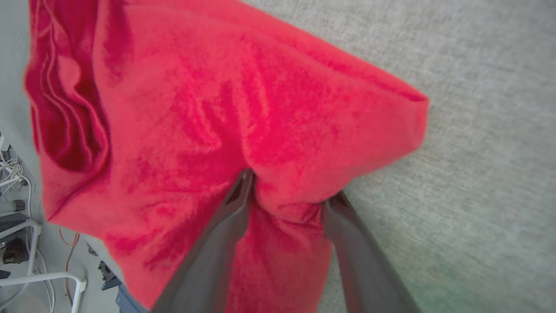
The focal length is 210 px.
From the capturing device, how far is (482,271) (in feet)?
0.209

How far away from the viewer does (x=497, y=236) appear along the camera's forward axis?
0.061m

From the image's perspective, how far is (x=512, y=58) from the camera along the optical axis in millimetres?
56

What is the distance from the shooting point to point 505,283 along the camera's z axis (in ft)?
0.198

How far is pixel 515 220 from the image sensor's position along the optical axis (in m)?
0.058

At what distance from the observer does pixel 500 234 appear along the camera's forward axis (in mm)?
61

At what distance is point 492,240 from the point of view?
0.062 meters

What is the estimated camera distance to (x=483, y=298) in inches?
2.51
